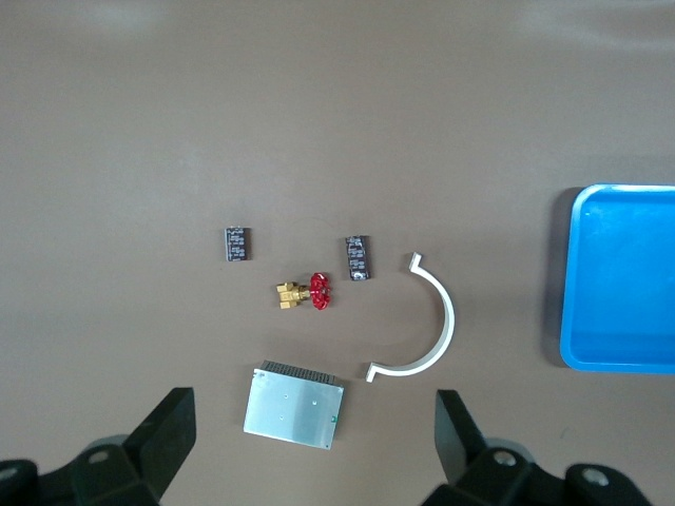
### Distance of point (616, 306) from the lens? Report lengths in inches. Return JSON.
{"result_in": 23}

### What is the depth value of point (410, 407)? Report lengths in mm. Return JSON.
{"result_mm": 614}

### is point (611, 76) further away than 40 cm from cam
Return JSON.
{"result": true}

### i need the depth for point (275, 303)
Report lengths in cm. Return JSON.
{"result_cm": 60}

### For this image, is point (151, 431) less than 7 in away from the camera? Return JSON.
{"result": true}

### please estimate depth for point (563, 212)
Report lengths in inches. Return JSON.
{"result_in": 23}

